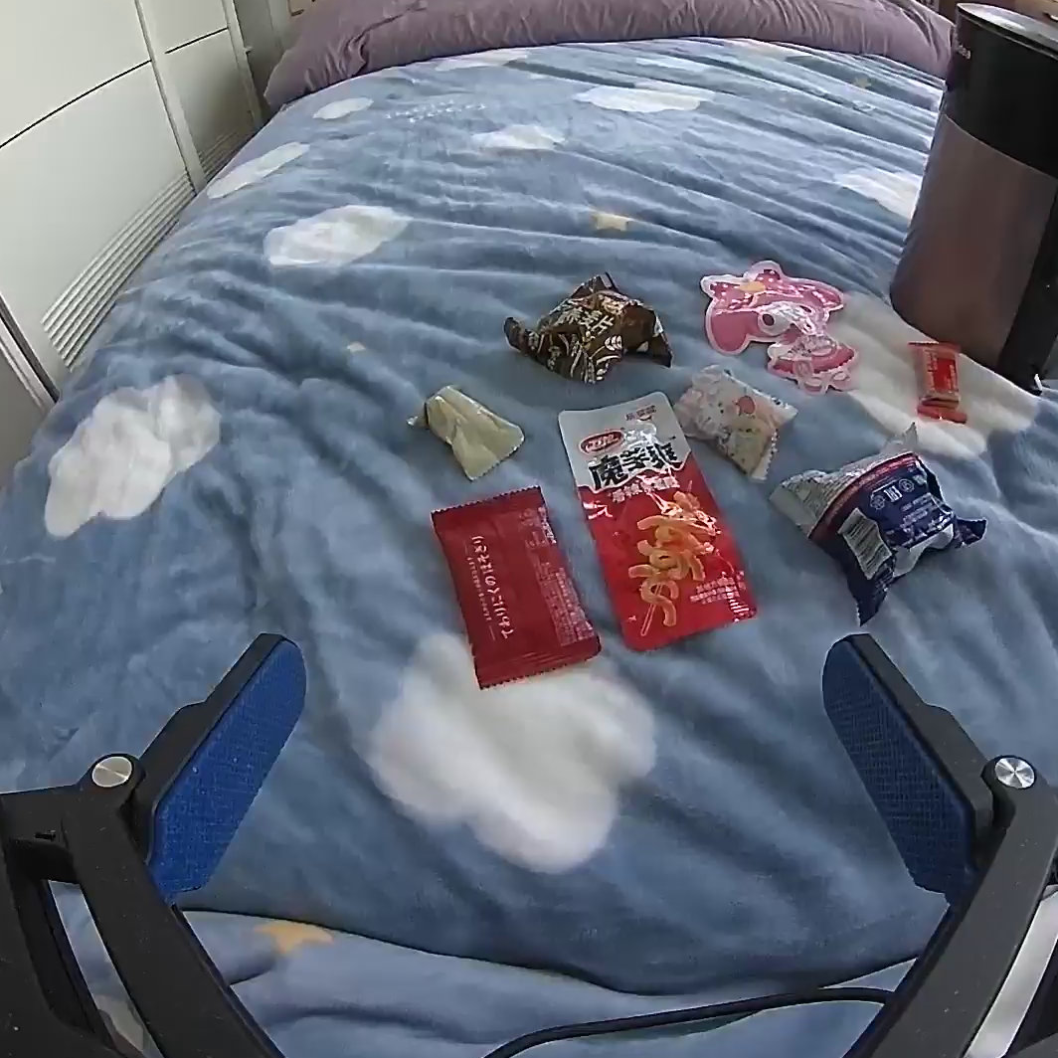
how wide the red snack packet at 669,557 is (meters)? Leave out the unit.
0.061
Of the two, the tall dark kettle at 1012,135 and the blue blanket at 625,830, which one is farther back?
tall dark kettle
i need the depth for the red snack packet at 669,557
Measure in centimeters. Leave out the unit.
27.5
